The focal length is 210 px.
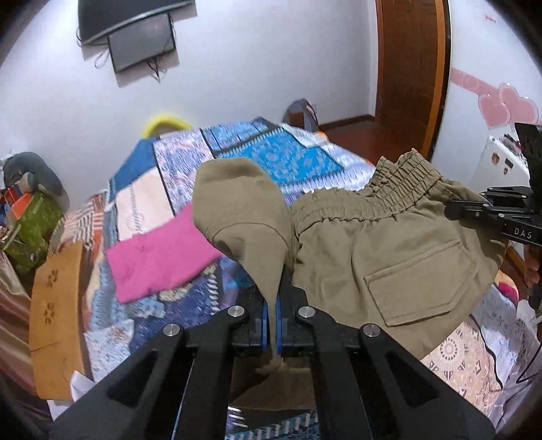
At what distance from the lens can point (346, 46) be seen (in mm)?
1385

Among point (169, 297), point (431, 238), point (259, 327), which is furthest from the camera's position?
point (169, 297)

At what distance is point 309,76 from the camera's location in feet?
4.791

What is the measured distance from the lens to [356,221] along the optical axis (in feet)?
0.657

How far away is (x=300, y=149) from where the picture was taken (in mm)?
526

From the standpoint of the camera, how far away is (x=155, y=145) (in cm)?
57.2

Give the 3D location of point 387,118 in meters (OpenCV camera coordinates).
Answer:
(1.279, -1.114, 1.857)

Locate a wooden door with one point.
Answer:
(410,61)

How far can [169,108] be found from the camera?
3.666 feet

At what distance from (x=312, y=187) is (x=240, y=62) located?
51.08 inches

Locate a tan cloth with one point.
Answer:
(54, 318)

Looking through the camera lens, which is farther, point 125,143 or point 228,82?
point 228,82

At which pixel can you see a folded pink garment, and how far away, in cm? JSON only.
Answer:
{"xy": [159, 257], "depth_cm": 38.1}

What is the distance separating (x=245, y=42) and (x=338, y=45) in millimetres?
928

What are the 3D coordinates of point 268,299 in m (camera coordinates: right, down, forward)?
(-0.002, 0.036, 0.089)

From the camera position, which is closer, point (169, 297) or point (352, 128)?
point (169, 297)

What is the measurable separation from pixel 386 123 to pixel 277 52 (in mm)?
1436

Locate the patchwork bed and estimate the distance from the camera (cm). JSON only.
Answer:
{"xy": [264, 159], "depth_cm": 51.6}

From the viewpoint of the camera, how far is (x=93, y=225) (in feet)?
1.979

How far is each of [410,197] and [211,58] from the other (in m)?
1.443

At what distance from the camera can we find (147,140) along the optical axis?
2.000ft
